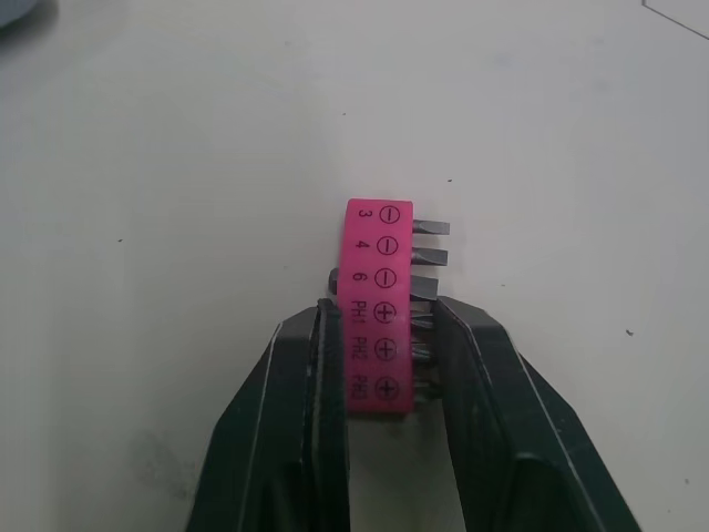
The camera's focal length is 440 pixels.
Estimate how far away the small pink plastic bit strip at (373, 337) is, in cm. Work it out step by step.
True span: about 4.7 cm
Edges: (357, 412), (404, 202)
Span in pixels = sqrt((404 - 357)^2 + (412 - 202)^2) = 215 px
Distance from the camera = focal length * true span / span in pixels = 440 * 4.7 / 215 = 9.6 cm
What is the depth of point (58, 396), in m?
0.091
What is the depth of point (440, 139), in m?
0.114
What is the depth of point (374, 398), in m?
0.088
